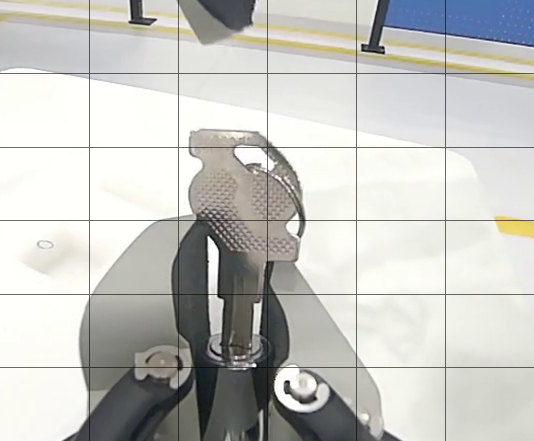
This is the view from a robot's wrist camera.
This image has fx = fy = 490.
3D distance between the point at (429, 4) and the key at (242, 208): 318.0 centimetres
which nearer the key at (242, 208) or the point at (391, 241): the key at (242, 208)
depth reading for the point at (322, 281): 37.5 centimetres
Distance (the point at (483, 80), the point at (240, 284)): 307.7 centimetres
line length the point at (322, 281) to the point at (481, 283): 13.5 centimetres
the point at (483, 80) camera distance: 282.6 centimetres
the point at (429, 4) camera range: 289.7 centimetres
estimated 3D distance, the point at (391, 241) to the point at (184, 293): 35.3 centimetres
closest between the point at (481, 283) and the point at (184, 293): the point at (184, 293)
